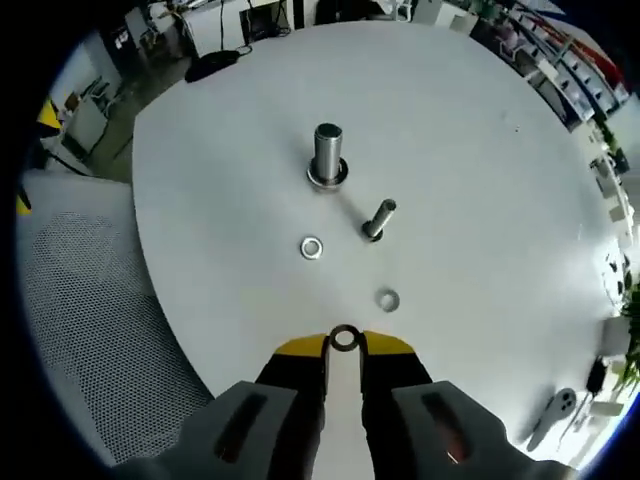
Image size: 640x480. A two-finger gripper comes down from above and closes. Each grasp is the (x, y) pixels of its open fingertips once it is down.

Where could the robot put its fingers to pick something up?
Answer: [[362, 255], [391, 193]]

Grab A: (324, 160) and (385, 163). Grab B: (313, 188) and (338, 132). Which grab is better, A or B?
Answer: B

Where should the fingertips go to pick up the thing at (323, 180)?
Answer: [[296, 160], [358, 157]]

